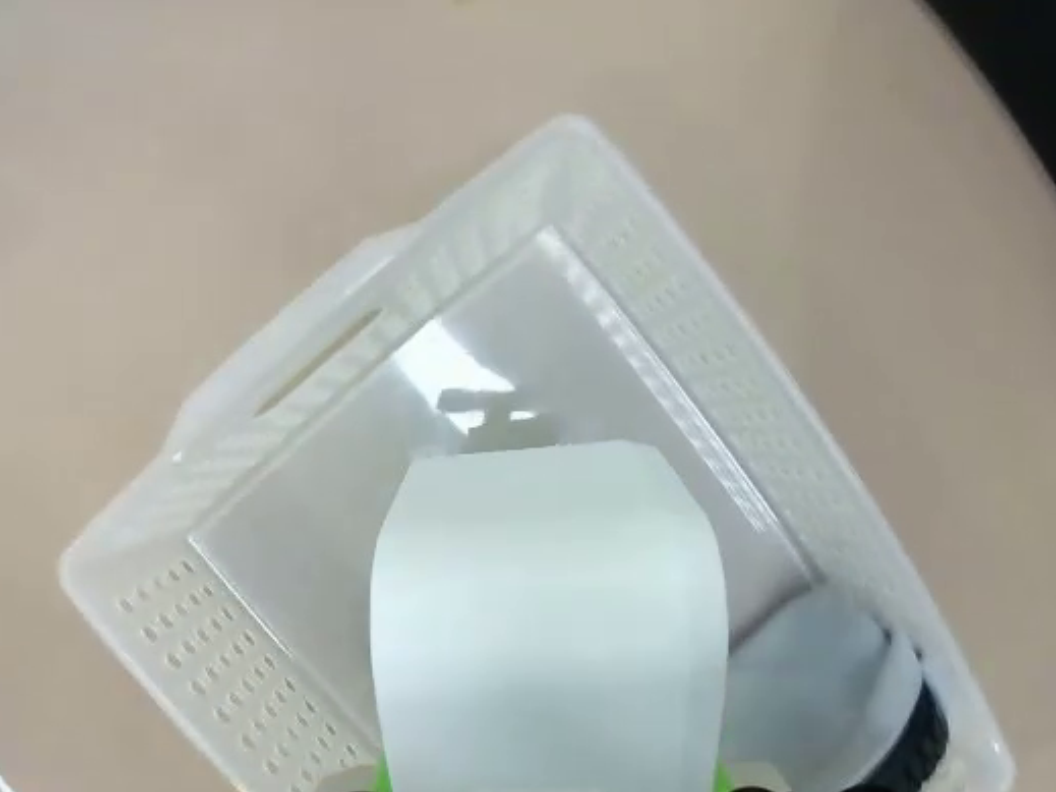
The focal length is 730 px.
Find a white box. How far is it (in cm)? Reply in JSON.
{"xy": [546, 646], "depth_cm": 8.7}
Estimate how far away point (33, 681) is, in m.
0.284
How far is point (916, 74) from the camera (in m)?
0.265
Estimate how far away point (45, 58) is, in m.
0.249
